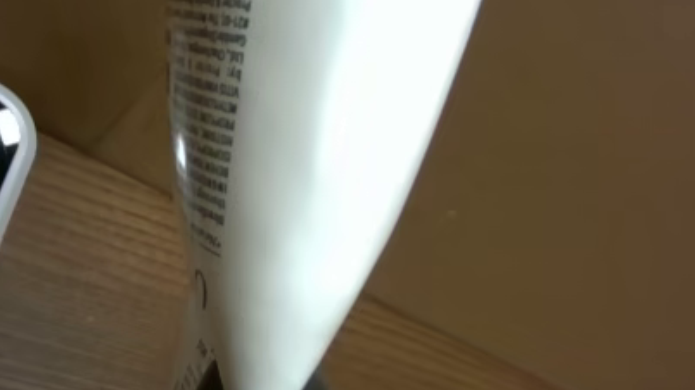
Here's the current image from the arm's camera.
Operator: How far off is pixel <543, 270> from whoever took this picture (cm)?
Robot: 43.0 centimeters.
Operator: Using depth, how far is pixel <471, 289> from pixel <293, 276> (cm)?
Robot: 39.2 centimeters.
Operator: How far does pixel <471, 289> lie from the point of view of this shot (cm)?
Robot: 44.8 centimeters.
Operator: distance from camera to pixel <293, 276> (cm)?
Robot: 7.4 centimeters.
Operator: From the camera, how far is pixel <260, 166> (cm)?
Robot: 7.1 centimeters.
